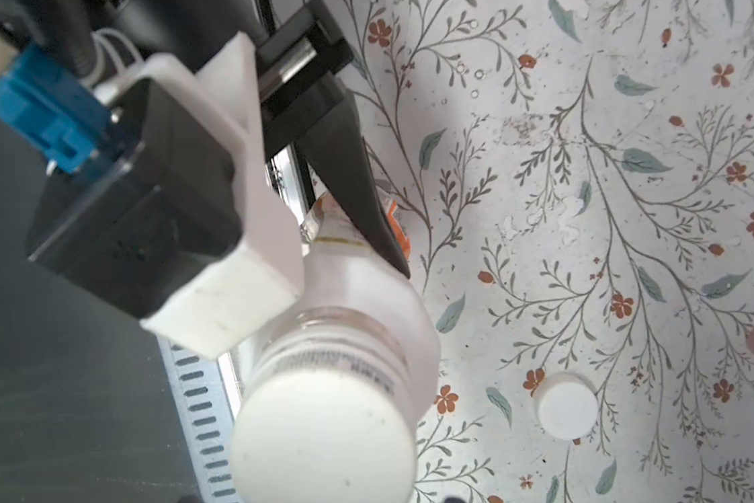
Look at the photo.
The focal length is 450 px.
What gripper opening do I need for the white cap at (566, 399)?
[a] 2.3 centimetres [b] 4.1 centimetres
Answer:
b
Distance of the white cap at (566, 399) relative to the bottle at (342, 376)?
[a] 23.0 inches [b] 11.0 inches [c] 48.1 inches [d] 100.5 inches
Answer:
b
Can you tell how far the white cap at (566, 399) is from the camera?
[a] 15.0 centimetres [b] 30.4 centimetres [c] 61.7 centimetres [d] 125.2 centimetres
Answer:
b
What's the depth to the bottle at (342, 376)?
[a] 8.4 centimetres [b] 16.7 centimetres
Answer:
a
